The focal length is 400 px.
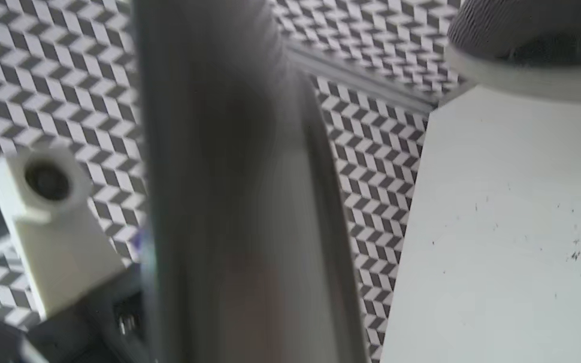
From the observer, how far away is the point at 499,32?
256 mm

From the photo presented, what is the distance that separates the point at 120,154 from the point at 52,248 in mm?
476

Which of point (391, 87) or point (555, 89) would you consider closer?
point (555, 89)

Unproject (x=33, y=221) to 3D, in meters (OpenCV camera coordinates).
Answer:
(-0.136, 0.022, 0.216)

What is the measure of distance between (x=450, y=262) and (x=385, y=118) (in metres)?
0.322

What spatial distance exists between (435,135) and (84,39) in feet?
1.896

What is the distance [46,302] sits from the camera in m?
0.201

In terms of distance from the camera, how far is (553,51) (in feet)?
0.782

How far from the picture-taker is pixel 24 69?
0.638 metres

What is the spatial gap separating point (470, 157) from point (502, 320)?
0.228 metres

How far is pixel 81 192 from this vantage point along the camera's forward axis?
0.229m

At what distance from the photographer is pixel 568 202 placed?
38.3 cm

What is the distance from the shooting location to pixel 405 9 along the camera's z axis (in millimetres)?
568

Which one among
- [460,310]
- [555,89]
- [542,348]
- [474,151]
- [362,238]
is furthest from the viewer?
[362,238]

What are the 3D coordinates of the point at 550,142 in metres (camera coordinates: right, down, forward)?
(0.277, -0.036, 0.428)

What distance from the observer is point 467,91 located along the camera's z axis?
24.39 inches

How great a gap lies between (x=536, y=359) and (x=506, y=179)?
201 millimetres

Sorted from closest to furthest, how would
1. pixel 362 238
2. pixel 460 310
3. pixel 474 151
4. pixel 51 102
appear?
pixel 460 310 < pixel 474 151 < pixel 51 102 < pixel 362 238

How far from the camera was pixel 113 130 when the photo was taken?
66.6cm

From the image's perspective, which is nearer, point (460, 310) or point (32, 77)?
point (460, 310)

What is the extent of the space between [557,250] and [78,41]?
0.702 metres

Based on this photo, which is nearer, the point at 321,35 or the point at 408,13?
the point at 408,13

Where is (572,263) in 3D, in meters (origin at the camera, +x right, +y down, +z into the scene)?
(0.260, 0.072, 0.355)
